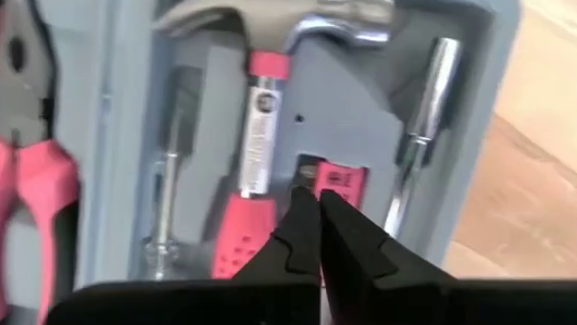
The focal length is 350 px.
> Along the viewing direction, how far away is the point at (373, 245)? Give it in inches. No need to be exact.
3
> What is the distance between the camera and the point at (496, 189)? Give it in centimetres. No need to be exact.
14
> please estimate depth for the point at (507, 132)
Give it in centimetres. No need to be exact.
14
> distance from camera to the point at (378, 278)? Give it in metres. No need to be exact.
0.06
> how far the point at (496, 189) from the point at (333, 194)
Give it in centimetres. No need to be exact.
8
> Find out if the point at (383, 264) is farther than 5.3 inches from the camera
no
